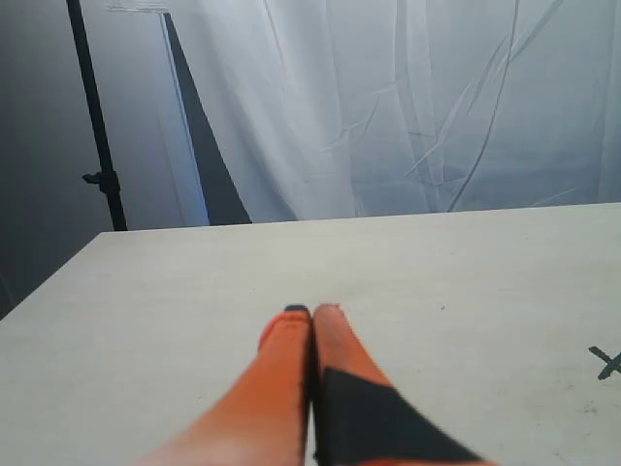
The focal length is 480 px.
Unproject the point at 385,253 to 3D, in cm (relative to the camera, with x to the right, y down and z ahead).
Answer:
(9.8, 5.4, 60.8)

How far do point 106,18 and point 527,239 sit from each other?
80.0 centimetres

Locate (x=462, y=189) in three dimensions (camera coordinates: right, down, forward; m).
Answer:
(0.274, -0.039, 0.856)

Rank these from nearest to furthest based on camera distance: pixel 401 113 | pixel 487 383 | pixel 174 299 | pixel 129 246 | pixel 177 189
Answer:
pixel 487 383 → pixel 174 299 → pixel 129 246 → pixel 401 113 → pixel 177 189

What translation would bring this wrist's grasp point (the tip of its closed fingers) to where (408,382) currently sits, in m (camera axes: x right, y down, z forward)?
(0.080, 0.109, 0.277)

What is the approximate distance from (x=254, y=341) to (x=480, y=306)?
9.02 inches

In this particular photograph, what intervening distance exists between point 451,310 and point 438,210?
0.416m

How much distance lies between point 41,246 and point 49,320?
2.277 ft

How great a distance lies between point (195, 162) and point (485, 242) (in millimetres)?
615

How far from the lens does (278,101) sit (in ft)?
2.701

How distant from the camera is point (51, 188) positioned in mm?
1069

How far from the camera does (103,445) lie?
0.368m

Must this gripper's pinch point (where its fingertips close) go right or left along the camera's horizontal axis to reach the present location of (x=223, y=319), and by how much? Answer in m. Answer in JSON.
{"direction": "left", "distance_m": 0.092}

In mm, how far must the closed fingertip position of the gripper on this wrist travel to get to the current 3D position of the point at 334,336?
23

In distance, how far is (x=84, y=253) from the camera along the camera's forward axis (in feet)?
2.291

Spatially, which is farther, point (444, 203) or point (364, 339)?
point (444, 203)

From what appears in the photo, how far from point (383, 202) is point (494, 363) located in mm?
492

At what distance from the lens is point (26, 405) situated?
1.364ft

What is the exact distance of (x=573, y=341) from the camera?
423 millimetres

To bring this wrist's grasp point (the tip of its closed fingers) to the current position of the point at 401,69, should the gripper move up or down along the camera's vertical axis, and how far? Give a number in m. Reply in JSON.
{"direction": "up", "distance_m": 0.264}

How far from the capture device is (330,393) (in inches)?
3.09

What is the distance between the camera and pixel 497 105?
79.0 cm

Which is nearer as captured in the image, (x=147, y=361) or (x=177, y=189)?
(x=147, y=361)

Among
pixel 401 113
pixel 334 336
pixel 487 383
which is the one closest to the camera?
pixel 334 336

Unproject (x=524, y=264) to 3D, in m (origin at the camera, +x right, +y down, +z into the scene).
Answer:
(0.247, 0.061, 0.552)

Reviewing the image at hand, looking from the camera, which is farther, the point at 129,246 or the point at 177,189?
the point at 177,189

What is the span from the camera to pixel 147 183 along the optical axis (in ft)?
3.410
